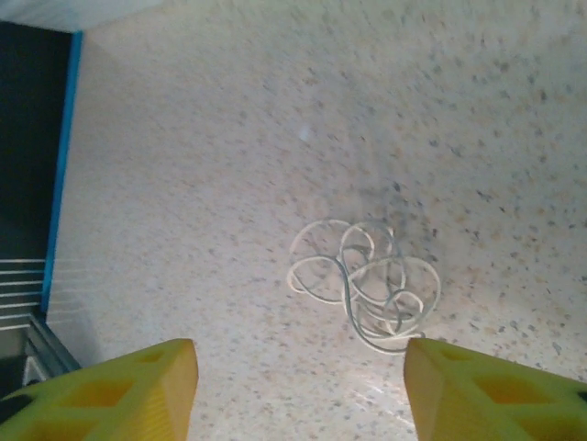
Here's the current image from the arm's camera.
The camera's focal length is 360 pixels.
Estimate the real-world distance between the surface at <229, 277> and the surface at <231, 111>. No need to be exact. Say it as you would aloud.
twelve centimetres
Estimate the real-world distance between the surface at <371, 39> and the surface at <436, 239>. No need to be exact. Say it as you would aloud.
eleven centimetres
Estimate the real-world distance between the surface at <563, 197> and the surface at <235, 271>. No need to be exact. Say it as you would aloud.
nineteen centimetres
I want to know how far the surface at <199, 200> is from the camera. No need to be exact. Say it as you would aloud.
twenty-nine centimetres
